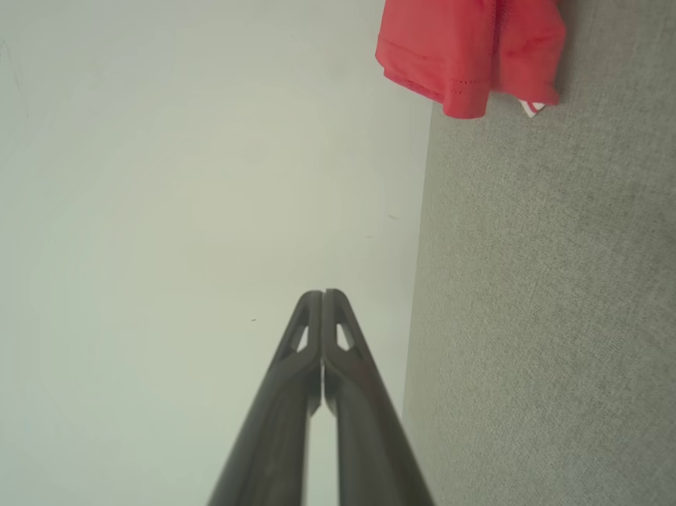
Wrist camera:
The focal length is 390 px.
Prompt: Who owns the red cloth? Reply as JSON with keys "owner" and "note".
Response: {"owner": null, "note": "The photo can't show who owns it."}

Prompt: which one closer to camera, pixel (232,412) or pixel (472,48)?
Response: pixel (472,48)

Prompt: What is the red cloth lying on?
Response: A grey woven-looking surface

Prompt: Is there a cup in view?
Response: No, there is no cup in view.

Prompt: Which has the larger distance to the camera, the red garment seen at (471,43) or pixel (488,321)?
Response: pixel (488,321)

